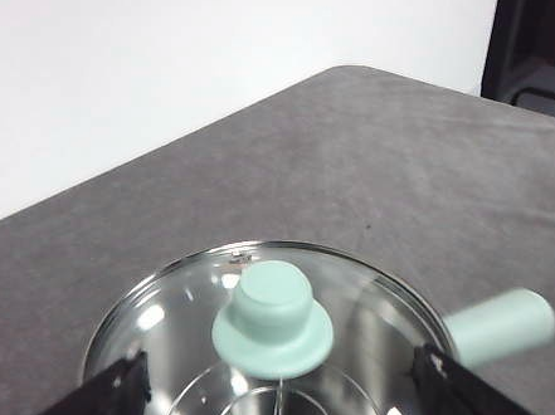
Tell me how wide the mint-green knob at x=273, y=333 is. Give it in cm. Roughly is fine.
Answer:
4 cm.
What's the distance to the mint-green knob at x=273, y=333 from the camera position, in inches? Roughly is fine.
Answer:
9 in.
